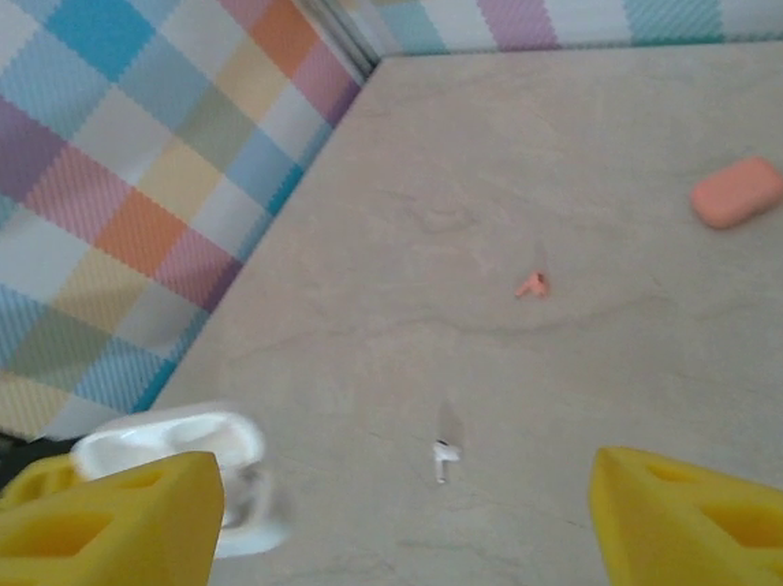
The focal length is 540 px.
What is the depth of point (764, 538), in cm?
7.0
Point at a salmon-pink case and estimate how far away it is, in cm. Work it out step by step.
Location: (738, 193)
Edges: (725, 168), (750, 218)
Size in pixels = sqrt((750 - 725)^2 + (218 - 168)^2) = 56 px
Real size: about 4.4 cm
Distance from the camera = focal length * real size / size in pixels = 540 * 4.4 / 56 = 42.4 cm
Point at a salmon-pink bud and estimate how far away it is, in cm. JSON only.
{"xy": [532, 284], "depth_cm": 46.9}
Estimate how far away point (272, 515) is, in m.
0.157
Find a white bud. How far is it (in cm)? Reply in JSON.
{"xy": [443, 458], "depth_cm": 43.9}
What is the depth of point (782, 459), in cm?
32.6
